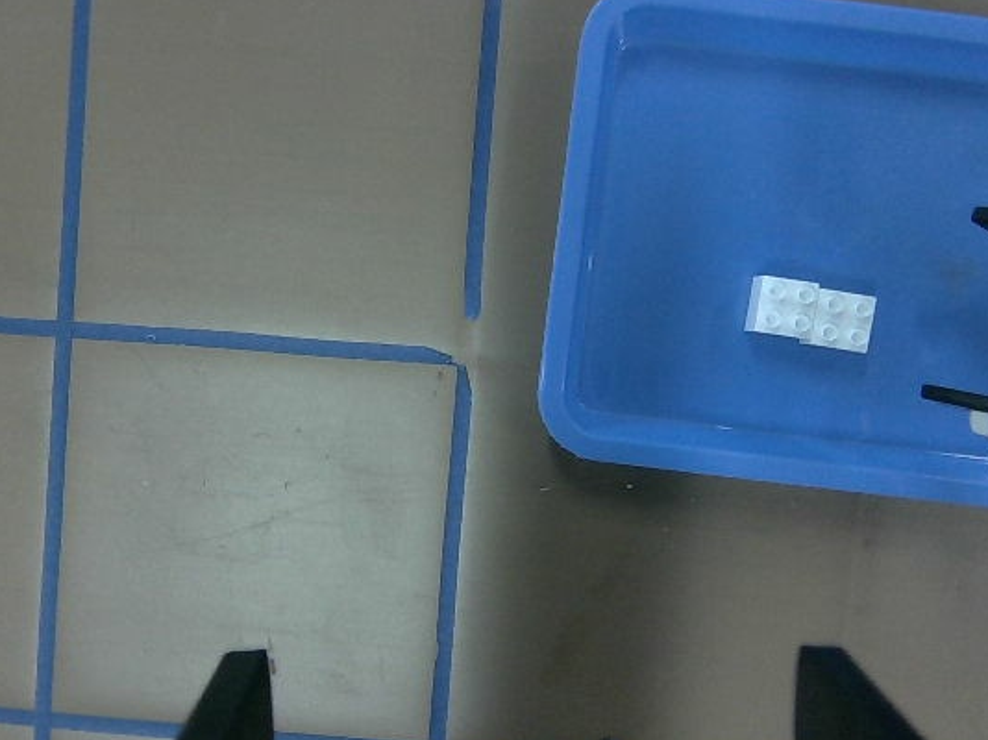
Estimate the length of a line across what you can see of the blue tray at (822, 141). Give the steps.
Actual size ≈ 26.4 cm
Edges: (794, 481), (851, 2)
Size in the image = √((851 - 794)² + (481 - 2)²) = 482 px
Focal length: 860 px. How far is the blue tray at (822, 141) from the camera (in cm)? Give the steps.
Distance = focal length · actual size / size in the image = 860 · 26.4 / 482 = 47.1 cm
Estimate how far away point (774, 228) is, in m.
0.501
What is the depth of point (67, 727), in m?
0.528
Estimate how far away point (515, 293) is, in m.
0.509
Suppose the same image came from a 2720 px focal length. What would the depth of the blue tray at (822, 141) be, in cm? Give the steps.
Distance = focal length · actual size / size in the image = 2720 · 26.4 / 482 = 149.0 cm
